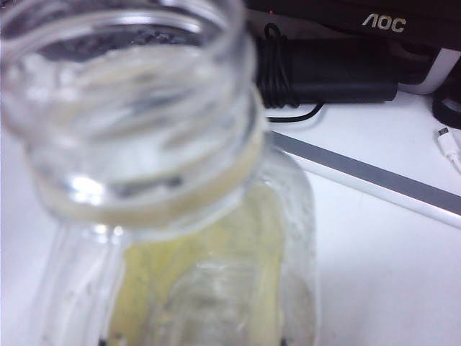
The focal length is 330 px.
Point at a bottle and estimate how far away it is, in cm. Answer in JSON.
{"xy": [181, 264], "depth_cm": 19.3}
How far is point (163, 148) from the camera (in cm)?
25.9
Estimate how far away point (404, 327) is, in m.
0.172
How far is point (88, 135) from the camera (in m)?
0.268
